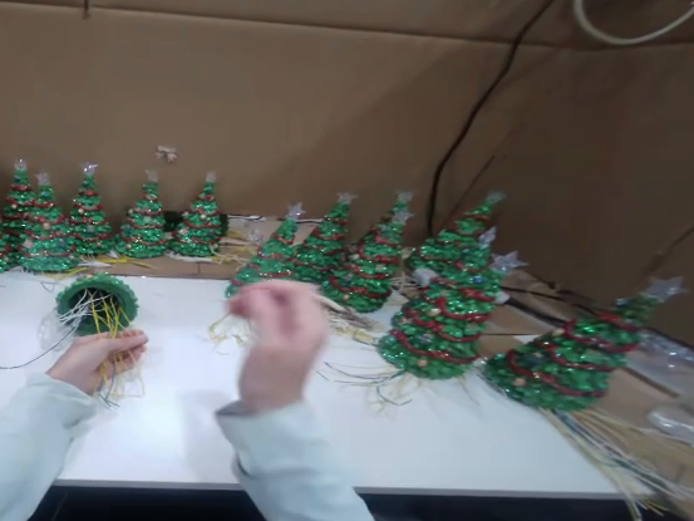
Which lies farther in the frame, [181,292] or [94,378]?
[181,292]

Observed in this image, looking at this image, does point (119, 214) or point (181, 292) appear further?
point (119, 214)

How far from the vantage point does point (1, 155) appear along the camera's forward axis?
535 mm

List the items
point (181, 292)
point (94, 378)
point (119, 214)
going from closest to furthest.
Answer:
point (94, 378), point (181, 292), point (119, 214)

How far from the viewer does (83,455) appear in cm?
25.8

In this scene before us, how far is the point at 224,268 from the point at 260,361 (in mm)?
514

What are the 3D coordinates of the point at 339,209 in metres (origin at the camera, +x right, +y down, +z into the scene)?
(-0.014, -0.106, 0.724)

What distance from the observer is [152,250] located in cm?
67.4

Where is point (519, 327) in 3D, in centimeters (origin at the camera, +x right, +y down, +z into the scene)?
(24.4, 14.5, 78.8)

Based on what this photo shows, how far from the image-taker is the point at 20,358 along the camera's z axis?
1.096 ft

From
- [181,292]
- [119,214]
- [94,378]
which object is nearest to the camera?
[94,378]

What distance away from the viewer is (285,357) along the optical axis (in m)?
0.234

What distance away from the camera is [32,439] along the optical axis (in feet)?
0.722

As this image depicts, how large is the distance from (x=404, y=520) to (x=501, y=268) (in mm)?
369

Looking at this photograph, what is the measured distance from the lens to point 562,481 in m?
0.453

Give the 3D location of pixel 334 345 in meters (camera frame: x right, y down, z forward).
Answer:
(-0.009, 0.147, 0.562)

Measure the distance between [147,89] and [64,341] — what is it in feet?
1.789

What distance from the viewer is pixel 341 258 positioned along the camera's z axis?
2.492 feet

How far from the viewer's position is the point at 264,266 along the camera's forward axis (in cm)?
59.3

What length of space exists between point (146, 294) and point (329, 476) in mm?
440

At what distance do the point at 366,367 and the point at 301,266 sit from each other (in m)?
0.285

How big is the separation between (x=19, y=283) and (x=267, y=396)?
0.495 m
